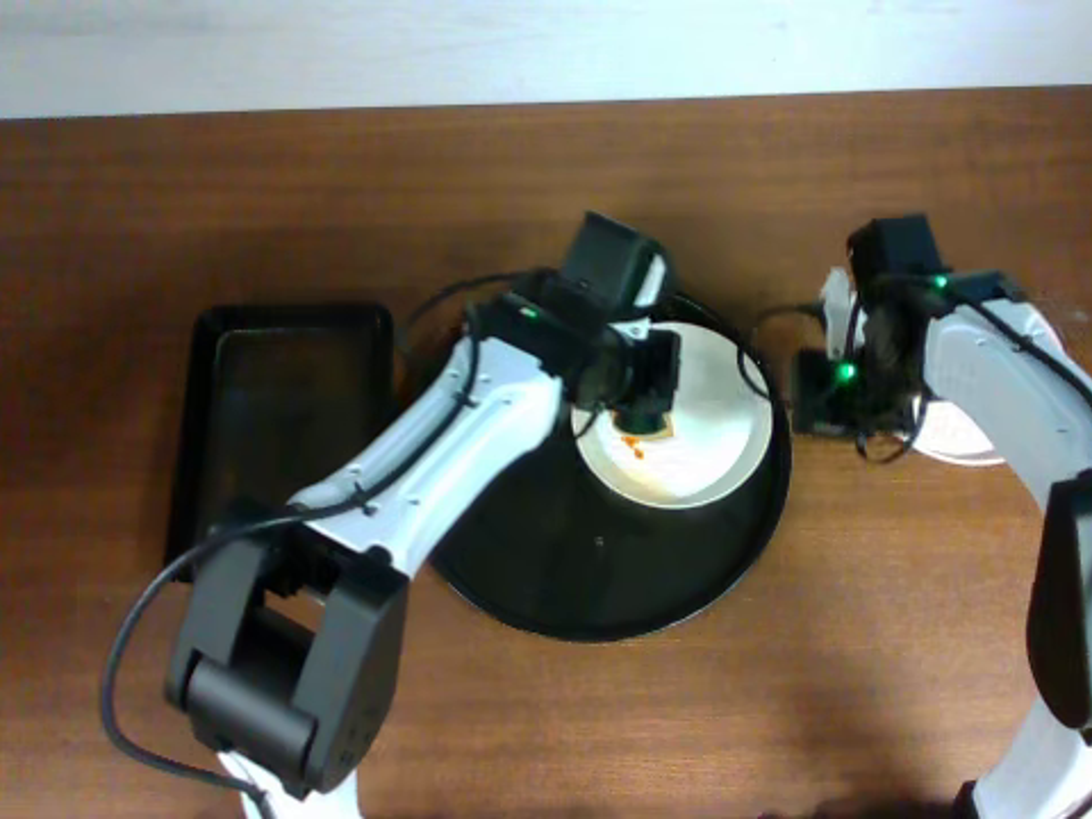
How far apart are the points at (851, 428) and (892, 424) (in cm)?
3.9
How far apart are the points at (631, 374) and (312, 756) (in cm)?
37.8
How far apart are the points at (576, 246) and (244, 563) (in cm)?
30.7
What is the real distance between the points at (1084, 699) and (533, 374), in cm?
32.6
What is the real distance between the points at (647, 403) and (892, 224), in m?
0.220
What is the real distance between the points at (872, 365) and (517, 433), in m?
0.301
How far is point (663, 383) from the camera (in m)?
0.782
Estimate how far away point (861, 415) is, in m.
0.803
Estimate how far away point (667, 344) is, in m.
0.782
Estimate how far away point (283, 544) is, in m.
0.495
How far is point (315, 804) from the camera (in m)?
0.563
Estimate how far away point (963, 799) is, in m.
0.708
